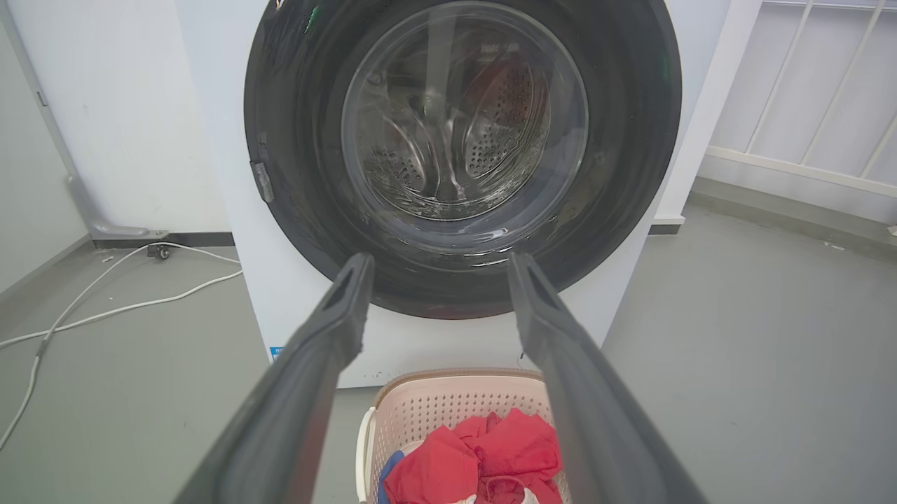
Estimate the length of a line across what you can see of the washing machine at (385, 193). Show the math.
Physical span ~ 54.5 cm
Endpoints: (223, 193), (657, 193)
Span in pixels = 657 - 223 = 434 px
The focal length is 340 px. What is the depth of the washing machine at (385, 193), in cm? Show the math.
Distance from the camera = focal length * physical span / span in pixels = 340 * 54.5 / 434 = 42.7 cm
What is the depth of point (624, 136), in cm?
40.5
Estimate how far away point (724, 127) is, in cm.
161.5
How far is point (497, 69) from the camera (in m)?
0.409
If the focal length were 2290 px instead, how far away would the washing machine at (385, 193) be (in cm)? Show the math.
Distance from the camera = focal length * physical span / span in pixels = 2290 * 54.5 / 434 = 287.6 cm
